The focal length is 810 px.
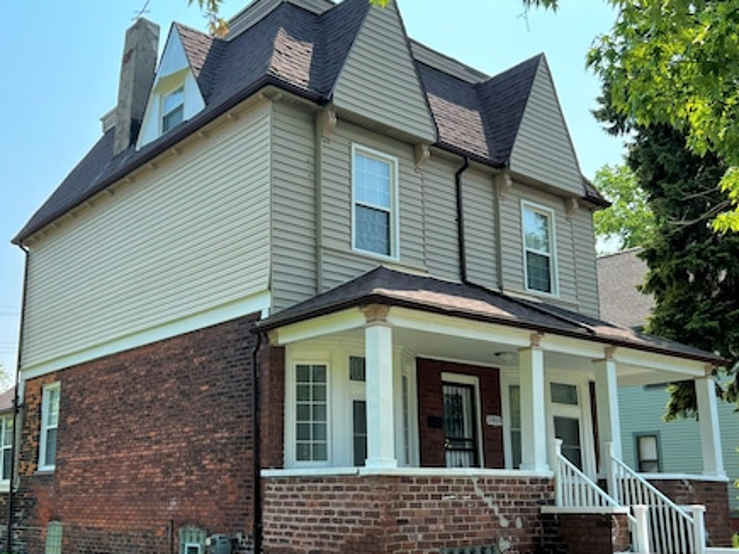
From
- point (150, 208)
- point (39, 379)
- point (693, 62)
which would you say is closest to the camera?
point (693, 62)

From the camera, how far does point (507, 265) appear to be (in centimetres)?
1484

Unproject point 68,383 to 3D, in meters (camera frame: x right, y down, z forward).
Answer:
(-6.11, 2.15, 15.94)

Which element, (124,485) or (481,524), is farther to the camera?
(124,485)

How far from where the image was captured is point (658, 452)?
28.3m

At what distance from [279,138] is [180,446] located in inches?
194

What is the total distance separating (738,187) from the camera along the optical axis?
960 centimetres

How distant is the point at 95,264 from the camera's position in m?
15.8

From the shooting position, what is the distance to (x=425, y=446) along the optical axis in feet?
41.1

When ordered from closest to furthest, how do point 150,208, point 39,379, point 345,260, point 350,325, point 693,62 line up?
point 693,62 → point 350,325 → point 345,260 → point 150,208 → point 39,379

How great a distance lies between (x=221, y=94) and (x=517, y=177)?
571cm

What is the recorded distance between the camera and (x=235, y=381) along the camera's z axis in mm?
11463

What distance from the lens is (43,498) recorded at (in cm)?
1584

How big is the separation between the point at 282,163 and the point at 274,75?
1.25 meters

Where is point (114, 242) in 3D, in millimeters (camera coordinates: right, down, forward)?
(-4878, -668, 15206)

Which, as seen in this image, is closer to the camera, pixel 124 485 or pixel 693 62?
pixel 693 62

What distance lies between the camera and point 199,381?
12.2 meters

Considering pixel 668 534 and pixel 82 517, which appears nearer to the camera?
pixel 668 534

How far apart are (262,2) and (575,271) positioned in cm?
791

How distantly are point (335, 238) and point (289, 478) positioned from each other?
12.4 ft

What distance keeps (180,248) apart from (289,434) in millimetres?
4193

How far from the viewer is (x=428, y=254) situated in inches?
531

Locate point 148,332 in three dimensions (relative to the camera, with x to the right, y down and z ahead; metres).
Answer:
(-3.83, 0.95, 13.72)
